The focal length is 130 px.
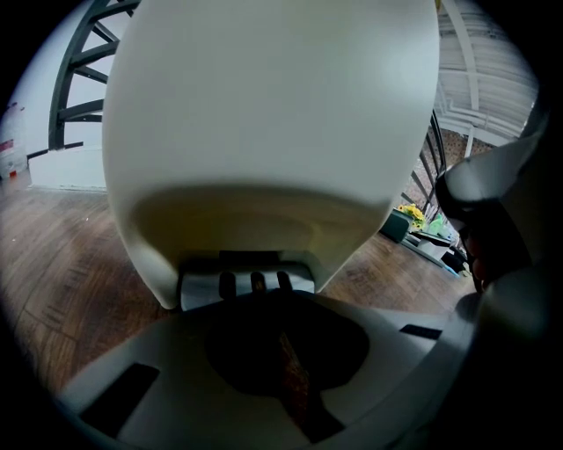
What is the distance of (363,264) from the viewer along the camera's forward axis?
0.270 metres

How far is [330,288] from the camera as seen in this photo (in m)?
0.186

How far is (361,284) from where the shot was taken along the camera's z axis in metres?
0.211

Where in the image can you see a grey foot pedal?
(250, 284)

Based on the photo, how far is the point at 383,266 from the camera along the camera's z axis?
284 millimetres

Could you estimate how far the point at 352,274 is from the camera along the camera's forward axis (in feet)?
0.751
